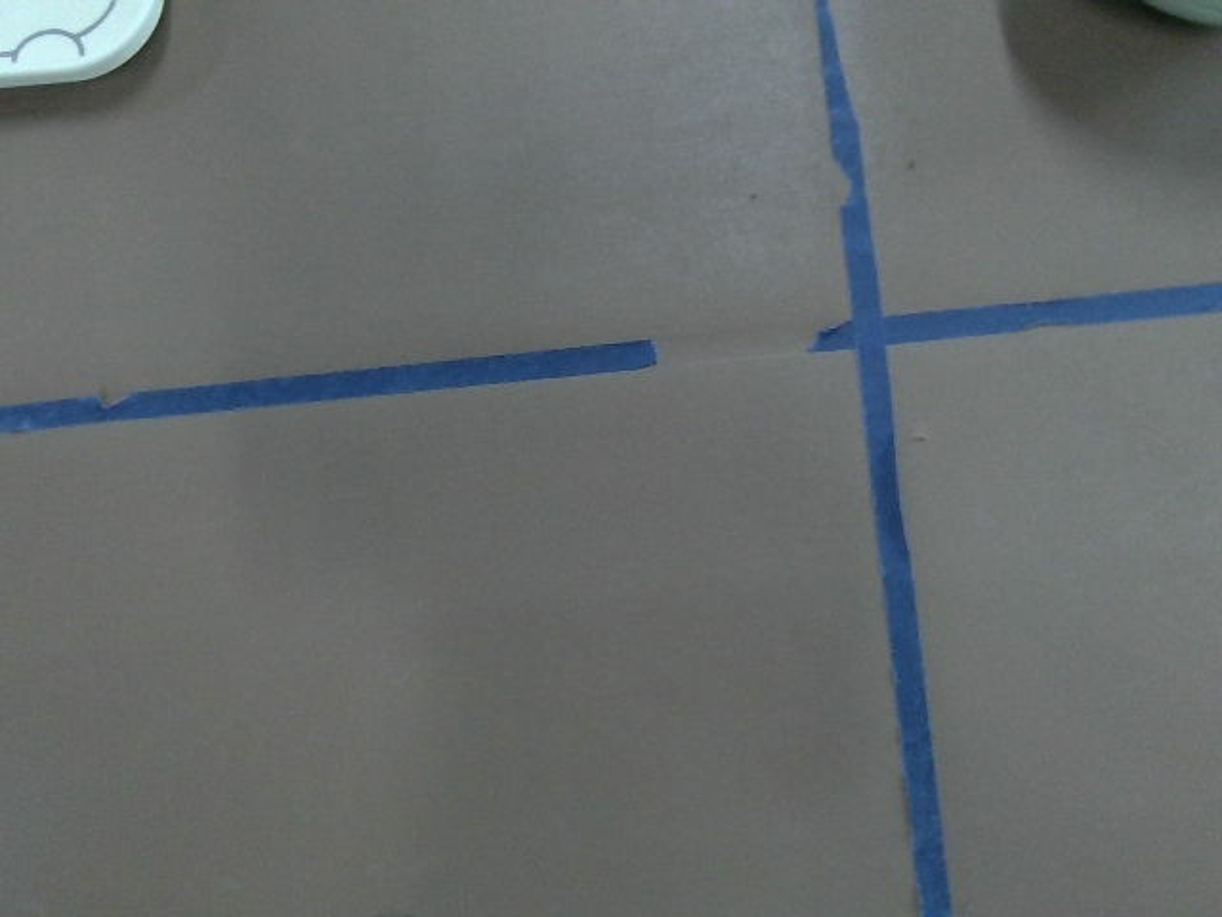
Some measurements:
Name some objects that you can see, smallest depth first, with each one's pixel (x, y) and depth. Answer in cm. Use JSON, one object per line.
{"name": "blue tape", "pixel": [907, 667], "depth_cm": 28.4}
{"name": "blue tape", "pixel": [1171, 302], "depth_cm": 29.5}
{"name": "blue tape", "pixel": [638, 354], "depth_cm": 30.3}

